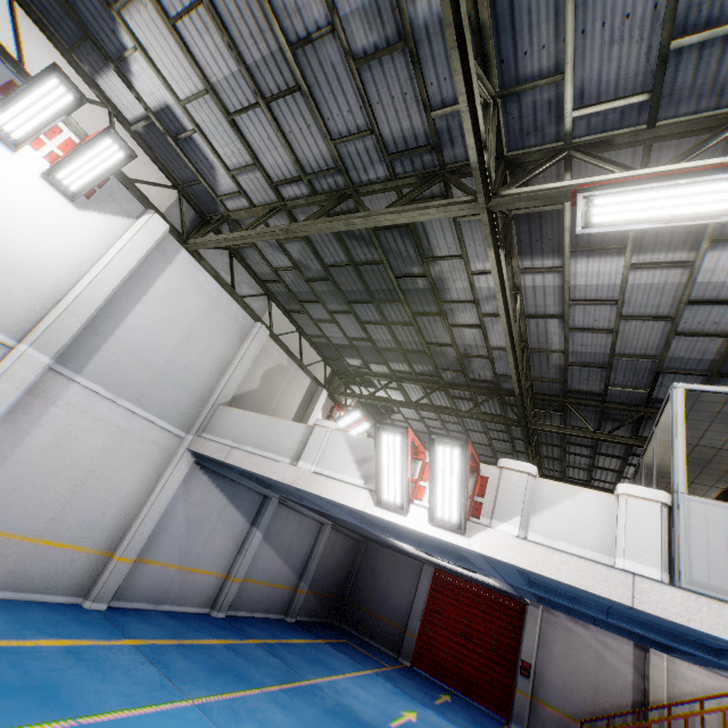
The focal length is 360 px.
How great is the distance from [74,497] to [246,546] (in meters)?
5.55

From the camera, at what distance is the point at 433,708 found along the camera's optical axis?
1116 centimetres

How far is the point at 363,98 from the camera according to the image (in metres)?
5.75

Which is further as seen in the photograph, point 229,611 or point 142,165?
point 229,611

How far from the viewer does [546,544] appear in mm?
5410

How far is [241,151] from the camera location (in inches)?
299

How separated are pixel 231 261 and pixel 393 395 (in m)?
8.28

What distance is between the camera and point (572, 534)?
5352mm

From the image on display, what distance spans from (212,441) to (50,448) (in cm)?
316

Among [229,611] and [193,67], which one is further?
[229,611]

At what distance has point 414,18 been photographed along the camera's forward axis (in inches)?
187

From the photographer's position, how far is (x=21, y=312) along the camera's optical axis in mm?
6785

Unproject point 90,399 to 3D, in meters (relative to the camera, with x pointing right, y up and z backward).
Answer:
(-5.91, -0.77, -7.86)

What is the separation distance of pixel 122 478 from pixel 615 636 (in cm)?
1694

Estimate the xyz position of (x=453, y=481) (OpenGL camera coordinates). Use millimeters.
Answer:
(1396, -1841, -5691)

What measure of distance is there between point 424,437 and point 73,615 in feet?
47.2

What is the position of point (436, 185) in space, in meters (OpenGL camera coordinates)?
(1.32, 3.25, -6.64)

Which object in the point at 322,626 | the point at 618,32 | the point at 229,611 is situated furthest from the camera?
the point at 322,626

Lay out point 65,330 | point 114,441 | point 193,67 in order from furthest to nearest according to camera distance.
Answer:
point 114,441, point 65,330, point 193,67

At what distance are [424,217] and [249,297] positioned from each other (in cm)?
704

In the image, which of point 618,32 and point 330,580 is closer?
point 618,32

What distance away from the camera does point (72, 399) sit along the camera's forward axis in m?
7.58

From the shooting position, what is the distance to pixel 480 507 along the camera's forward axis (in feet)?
19.7
